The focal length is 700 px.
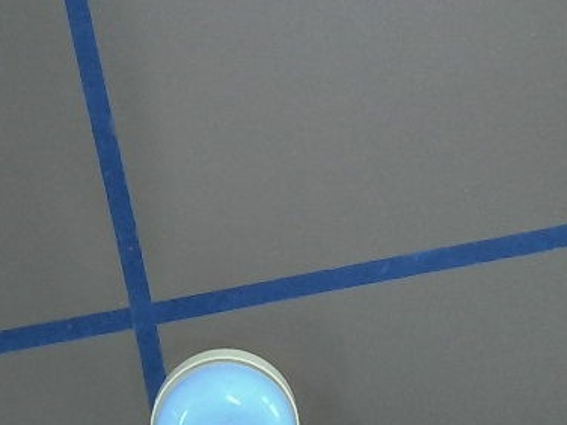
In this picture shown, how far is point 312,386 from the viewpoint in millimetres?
314

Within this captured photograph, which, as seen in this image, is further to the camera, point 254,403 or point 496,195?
point 496,195

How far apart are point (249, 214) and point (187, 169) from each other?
3.4 cm

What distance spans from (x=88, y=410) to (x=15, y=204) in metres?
0.10

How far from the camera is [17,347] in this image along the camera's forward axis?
304 millimetres

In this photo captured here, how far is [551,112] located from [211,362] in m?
0.19

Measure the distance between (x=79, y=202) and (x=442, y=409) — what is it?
187mm

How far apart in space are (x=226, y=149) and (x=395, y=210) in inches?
3.15

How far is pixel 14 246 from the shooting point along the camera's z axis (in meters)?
0.30

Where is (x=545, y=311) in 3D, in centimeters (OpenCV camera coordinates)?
(11.7, 4.4, 32.0)

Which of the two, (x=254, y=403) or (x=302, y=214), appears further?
(x=302, y=214)

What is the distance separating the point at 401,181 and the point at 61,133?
153 millimetres

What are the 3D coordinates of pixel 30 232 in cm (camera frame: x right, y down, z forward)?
(-11.3, 0.9, 30.3)

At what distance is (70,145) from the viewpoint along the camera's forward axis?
0.30 m

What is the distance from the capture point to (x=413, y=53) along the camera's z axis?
313mm

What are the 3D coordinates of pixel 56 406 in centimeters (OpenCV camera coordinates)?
(-10.2, 8.7, 30.6)

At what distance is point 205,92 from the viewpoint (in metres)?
0.31

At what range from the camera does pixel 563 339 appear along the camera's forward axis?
1.053ft

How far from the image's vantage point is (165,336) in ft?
1.01

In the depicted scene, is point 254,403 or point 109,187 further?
point 109,187

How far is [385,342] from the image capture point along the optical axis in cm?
31.6
